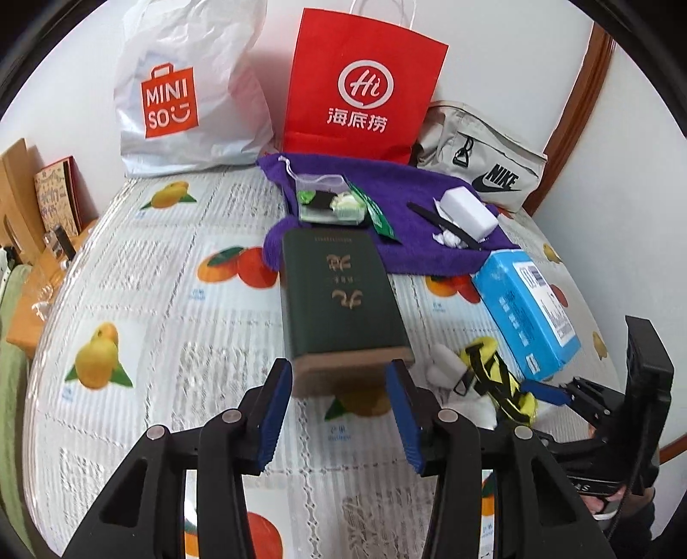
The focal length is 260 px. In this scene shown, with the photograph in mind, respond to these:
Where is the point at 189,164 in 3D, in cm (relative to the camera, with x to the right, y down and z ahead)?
(-22.3, -19.9, 31.0)

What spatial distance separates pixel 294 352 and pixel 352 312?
4.6 centimetres

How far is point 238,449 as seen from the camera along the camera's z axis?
0.066 m

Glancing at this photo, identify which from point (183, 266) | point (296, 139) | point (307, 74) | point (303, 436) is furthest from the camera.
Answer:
point (296, 139)

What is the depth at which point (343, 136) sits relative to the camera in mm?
377

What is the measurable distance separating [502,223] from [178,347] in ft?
1.906

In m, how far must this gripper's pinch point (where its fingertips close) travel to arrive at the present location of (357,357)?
0.026

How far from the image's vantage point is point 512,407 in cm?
17.0

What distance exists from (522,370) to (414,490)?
18.8 cm

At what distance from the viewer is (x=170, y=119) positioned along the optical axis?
0.753 feet

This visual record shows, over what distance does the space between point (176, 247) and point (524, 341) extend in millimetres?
401

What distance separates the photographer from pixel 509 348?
0.869 ft

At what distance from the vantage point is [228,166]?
1.170 feet

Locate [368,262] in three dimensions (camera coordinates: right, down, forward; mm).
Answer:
(22, -28, 202)

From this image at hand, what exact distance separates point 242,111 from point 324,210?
0.196 m

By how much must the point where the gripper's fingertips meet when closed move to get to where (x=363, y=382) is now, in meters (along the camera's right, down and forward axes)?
(0.018, 0.024, 0.049)

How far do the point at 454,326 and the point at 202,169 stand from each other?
406mm

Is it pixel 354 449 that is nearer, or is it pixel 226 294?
pixel 354 449

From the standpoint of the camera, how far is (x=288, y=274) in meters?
0.183

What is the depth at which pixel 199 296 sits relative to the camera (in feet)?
0.721

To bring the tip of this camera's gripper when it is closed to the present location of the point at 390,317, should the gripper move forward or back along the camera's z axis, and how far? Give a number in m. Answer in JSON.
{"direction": "forward", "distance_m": 0.045}

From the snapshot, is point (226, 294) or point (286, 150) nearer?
point (226, 294)

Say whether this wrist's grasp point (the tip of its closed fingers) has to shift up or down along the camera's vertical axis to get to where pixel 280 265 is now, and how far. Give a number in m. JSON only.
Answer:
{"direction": "up", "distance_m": 0.063}

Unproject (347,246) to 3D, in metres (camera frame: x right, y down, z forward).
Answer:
(0.006, -0.041, 0.206)

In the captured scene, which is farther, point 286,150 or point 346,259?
point 286,150

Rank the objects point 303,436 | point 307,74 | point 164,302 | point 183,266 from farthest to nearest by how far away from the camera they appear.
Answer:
point 307,74 > point 183,266 > point 164,302 > point 303,436

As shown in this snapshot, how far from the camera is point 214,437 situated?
0.211ft
